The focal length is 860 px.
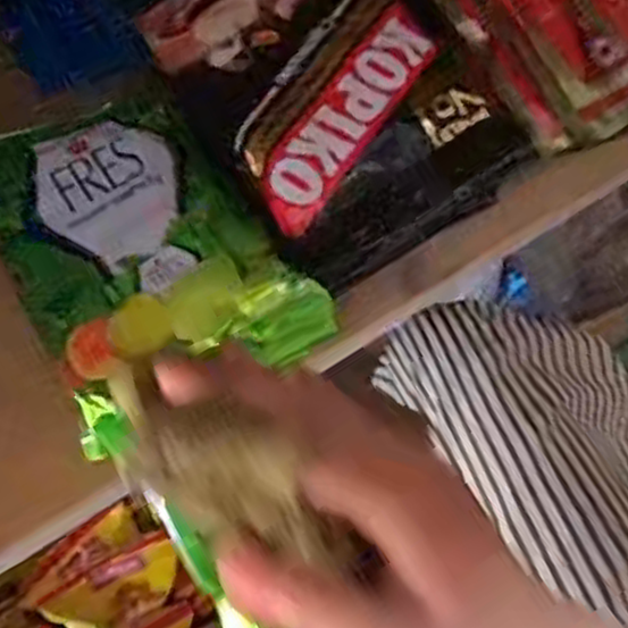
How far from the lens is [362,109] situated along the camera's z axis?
0.45 meters

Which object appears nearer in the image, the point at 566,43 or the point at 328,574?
the point at 328,574

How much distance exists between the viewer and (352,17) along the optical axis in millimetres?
470

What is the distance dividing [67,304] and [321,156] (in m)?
0.15

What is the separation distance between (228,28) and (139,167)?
9.3cm

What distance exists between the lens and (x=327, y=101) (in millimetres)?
454

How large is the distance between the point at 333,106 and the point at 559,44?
0.414ft

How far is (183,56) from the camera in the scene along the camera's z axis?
0.48 meters

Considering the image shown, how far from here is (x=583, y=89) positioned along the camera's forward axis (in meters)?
0.46

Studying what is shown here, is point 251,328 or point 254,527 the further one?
point 251,328

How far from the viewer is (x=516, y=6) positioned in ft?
1.51

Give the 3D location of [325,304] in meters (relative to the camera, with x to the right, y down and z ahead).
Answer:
(0.006, -0.005, 0.466)

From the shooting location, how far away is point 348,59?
1.520ft

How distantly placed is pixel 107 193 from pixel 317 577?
29.7 centimetres

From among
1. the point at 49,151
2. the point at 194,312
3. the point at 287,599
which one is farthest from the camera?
the point at 49,151

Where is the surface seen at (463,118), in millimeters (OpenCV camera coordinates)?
(81, -105, 460)

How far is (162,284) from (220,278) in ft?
0.10

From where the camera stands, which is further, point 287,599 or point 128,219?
point 128,219

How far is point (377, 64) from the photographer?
459mm

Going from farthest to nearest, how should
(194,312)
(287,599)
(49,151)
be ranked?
(49,151), (194,312), (287,599)

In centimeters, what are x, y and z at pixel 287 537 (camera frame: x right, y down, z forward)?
(-0.8, 6.4, 25.0)

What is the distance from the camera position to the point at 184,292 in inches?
17.82

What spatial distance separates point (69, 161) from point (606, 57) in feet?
0.99
